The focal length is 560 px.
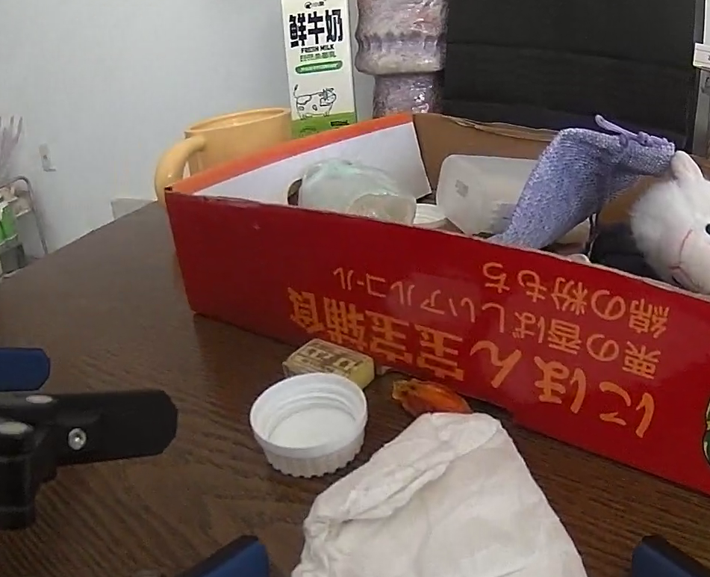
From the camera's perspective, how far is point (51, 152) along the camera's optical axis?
1.45 metres

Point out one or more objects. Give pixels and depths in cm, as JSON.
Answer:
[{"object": "crumpled white tissue", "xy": [452, 560], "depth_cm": 11.5}, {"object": "red box", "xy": [548, 352], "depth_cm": 16.8}, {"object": "small tan box", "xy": [328, 360], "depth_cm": 22.1}, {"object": "white cap", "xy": [307, 423], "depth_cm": 18.9}, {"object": "purple knitted cloth", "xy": [570, 188], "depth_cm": 23.3}]

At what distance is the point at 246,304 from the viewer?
263 mm

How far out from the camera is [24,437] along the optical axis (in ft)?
0.29

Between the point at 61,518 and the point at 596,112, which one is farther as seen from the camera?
the point at 596,112

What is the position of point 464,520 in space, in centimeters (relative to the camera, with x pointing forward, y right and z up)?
(12.4, 2.6, -5.6)

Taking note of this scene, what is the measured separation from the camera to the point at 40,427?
110 mm

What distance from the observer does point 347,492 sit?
0.459ft

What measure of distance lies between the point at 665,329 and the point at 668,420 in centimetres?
3.2

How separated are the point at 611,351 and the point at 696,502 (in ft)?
0.20

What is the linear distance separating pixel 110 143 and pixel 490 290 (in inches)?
50.55

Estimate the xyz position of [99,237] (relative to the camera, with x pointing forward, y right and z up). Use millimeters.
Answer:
(483, -239, 58)

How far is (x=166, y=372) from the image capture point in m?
0.25

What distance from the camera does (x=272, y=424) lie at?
0.620 feet

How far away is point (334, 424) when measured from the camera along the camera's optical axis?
18.6 centimetres

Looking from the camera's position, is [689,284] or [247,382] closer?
[689,284]

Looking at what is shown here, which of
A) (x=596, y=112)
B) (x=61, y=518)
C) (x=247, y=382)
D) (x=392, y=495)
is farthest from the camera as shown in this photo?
(x=596, y=112)

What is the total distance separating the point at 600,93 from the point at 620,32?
2.59 inches
